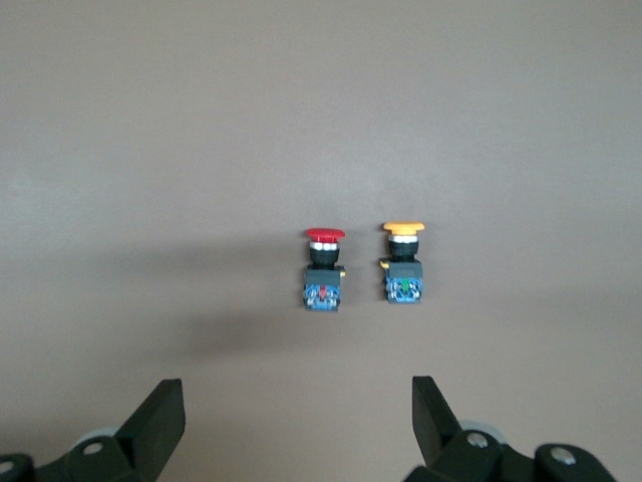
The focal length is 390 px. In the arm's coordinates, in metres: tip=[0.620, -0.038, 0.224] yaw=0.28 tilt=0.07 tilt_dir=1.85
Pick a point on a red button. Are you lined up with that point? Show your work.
Red button: at (323, 272)
Spot straight below the gripper: (309, 295)
Error right in the picture ≈ 0.014 m
Error up in the picture ≈ 0.022 m
Picture right, in the arm's axes = (cos(yaw), sin(yaw)) = (cos(0.28), sin(0.28)) = (0.961, 0.276)
Picture up, in the arm's axes = (-sin(yaw), cos(yaw)) = (-0.276, 0.961)
Move = error right × picture right + error up × picture up = 0.014 × (0.961, 0.276) + 0.022 × (-0.276, 0.961) = (0.007, 0.025) m
New position = tip + move = (0.620, -0.038) + (0.007, 0.025) = (0.627, -0.013) m
Length of the move = √(0.007² + 0.025²) = 0.026 m
Lined up (within 0.02 m)? 0.026 ≥ 0.02, so no
